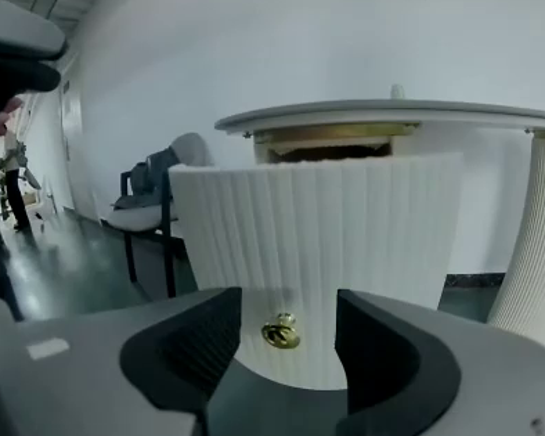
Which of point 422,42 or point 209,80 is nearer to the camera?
point 422,42

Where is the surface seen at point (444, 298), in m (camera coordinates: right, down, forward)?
(0.755, 0.389, 0.742)

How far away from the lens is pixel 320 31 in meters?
0.622

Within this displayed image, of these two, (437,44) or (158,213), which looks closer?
(437,44)

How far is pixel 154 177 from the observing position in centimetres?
107.5

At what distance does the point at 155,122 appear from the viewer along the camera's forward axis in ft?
3.815

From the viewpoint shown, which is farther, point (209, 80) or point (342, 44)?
point (209, 80)

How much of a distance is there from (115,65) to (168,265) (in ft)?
5.302

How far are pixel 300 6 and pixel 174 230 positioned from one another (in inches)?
57.73

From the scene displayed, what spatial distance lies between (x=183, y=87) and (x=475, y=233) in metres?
1.609

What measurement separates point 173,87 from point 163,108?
0.481 feet

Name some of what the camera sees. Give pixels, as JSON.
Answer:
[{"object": "small brass knob", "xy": [280, 331]}]

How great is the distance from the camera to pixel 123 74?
1167 mm

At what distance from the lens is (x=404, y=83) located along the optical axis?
1.898 feet

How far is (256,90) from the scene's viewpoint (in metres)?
0.831

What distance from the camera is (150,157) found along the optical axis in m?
1.076

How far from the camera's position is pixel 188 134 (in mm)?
1064

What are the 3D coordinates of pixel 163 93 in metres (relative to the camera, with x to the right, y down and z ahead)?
(-0.677, -0.727, 1.059)
